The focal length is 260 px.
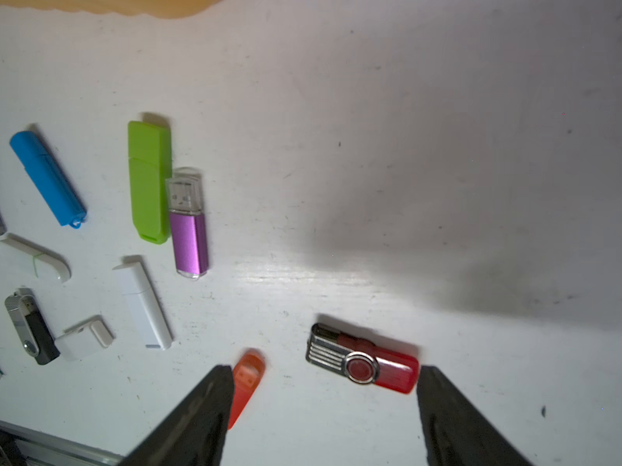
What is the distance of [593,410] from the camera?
11.2cm

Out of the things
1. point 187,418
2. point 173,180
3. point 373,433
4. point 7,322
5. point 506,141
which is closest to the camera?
point 187,418

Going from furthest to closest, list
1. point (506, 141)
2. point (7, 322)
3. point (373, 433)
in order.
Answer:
point (7, 322) → point (373, 433) → point (506, 141)

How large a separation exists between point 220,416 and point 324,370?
71mm

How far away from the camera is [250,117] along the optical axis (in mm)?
116

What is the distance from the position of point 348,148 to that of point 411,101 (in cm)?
2.8

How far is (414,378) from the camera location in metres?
0.125

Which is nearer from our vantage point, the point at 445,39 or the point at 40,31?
the point at 445,39

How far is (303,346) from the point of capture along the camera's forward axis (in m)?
0.145

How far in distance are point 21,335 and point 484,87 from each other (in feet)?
1.084

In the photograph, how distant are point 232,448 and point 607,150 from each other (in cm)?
25.5

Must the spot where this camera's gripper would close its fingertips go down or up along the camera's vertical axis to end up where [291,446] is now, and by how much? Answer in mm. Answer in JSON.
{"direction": "down", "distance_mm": 81}

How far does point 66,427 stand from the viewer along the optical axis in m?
0.252

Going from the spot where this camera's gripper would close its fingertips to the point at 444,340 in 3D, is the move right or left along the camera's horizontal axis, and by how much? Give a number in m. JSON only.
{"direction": "right", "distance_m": 0.060}

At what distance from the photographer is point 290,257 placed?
0.131 meters

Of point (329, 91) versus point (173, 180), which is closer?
point (329, 91)

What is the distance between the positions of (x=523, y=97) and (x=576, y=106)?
0.053 feet

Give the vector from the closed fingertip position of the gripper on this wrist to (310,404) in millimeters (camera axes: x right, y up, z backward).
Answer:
(-3, -45, -62)

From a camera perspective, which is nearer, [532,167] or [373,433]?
[532,167]

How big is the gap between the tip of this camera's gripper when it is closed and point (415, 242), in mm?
65

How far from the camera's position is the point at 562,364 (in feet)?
0.361

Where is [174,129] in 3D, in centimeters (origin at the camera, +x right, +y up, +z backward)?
(-6.6, 4.7, -12.8)

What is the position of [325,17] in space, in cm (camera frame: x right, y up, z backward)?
(0.6, 7.5, -9.7)

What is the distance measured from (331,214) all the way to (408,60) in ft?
0.203

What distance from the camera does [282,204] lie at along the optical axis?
4.87 inches

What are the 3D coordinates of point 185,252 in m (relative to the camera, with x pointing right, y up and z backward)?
(-0.066, -0.010, -0.139)

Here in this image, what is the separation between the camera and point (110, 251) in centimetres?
16.8
